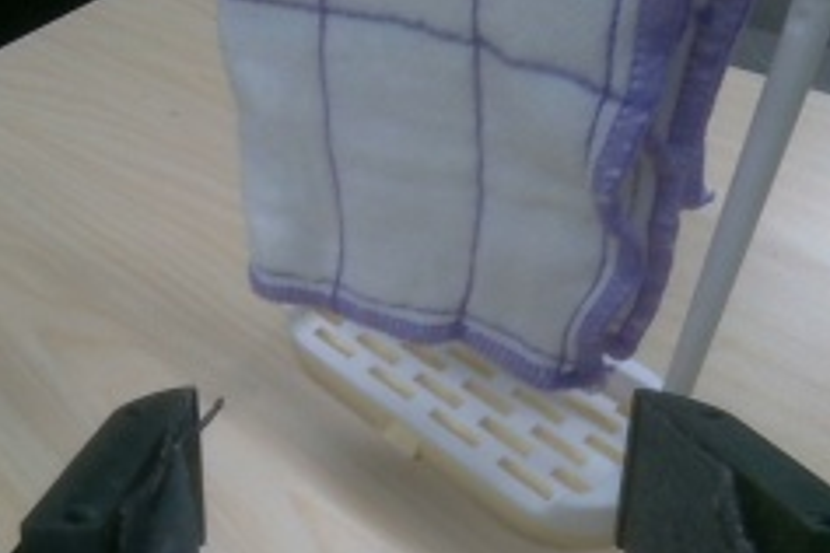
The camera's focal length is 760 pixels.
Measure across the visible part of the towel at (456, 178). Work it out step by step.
True span ≈ 12.3 cm
Edge pixels: (243, 178), (702, 178)
Apparent span = 702 - 243 = 459 px
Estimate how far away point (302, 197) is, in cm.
21.8
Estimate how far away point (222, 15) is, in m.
0.199
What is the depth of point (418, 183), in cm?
19.4
